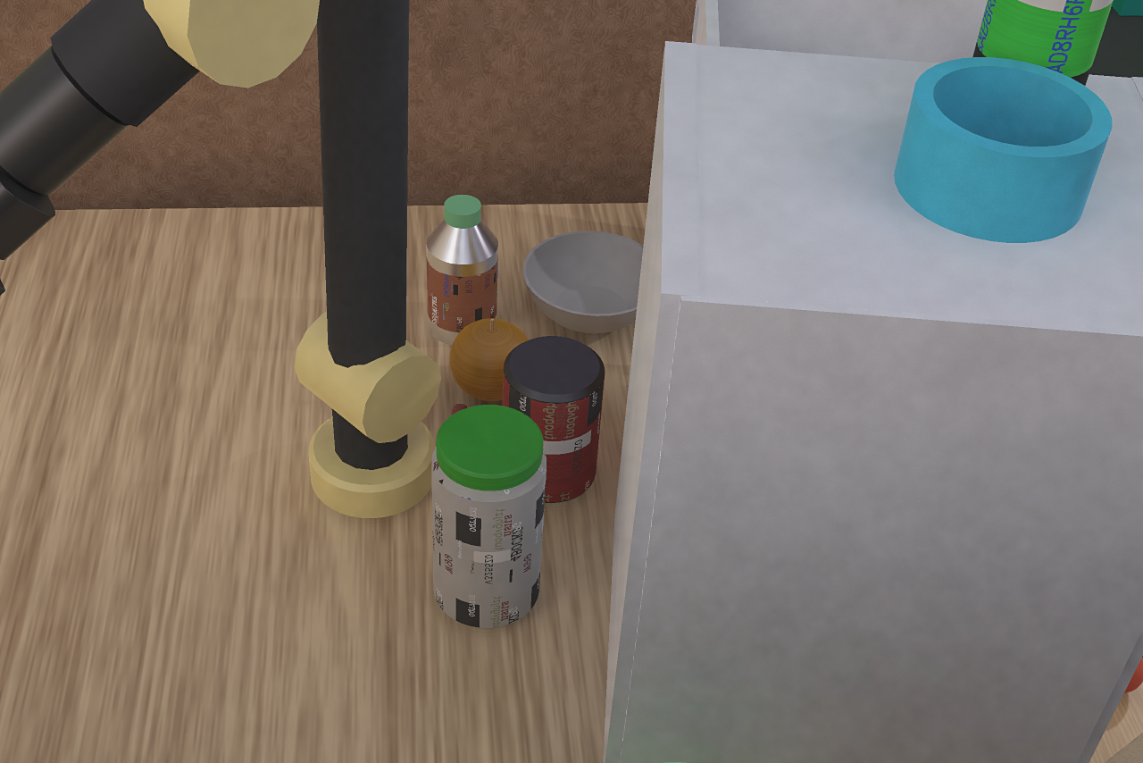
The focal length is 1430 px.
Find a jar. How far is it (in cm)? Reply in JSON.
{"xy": [488, 515], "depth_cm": 91.0}
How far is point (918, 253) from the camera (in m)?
0.674
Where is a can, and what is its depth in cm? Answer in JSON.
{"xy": [559, 407], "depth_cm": 101.6}
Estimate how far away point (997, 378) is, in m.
0.656
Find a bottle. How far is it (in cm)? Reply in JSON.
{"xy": [461, 270], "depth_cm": 116.7}
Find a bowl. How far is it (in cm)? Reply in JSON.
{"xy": [586, 280], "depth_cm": 128.6}
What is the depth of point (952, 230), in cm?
69.0
